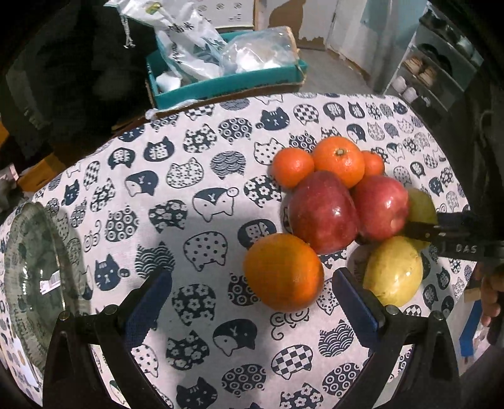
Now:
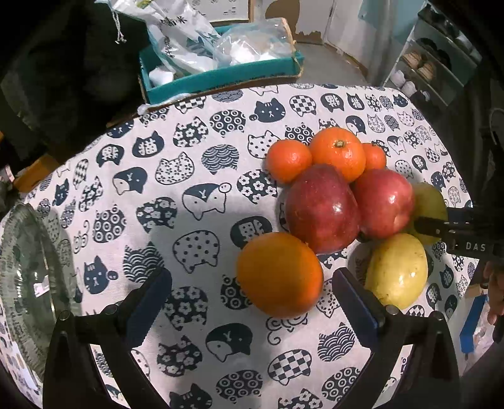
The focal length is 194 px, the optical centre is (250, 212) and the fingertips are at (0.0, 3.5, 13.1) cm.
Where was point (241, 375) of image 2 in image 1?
[246, 369]
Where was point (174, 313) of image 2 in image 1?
[184, 309]
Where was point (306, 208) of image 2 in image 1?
[308, 212]
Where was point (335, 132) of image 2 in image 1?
[336, 141]
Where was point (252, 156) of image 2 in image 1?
[258, 163]
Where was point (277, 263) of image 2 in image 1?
[280, 262]
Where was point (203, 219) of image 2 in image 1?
[212, 221]
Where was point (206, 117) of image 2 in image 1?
[214, 125]
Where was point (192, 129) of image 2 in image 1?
[201, 136]
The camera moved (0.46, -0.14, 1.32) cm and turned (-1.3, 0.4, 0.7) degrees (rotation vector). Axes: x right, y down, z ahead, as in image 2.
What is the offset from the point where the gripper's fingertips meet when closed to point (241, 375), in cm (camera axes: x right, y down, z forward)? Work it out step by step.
Same point in image 1: (246, 369)
Lens distortion: too large to triangulate
Depth by eye ~ 12.4 cm
Right of the camera ~ -0.8 cm
Down from the camera ~ 14.2 cm
Offset = (right, down, depth) - fingertips = (-0.8, 14.2, 12.4) - (0.0, 3.5, 13.1) = (-0.8, 10.7, -0.7) cm
Would the fingertips close on that exact spot? no
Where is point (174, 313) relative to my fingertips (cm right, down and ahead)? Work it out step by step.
Same point in image 1: (184, 309)
Lens distortion: too large to triangulate
Depth by eye ~ 13.8 cm
Right of the camera ~ -6.4 cm
Down from the camera ~ 8.5 cm
Offset = (right, down, depth) - fingertips = (-6.4, 8.5, 13.8) - (0.0, 3.5, 13.1) = (-6.4, 5.0, 0.7) cm
Would the fingertips close on that exact spot? no
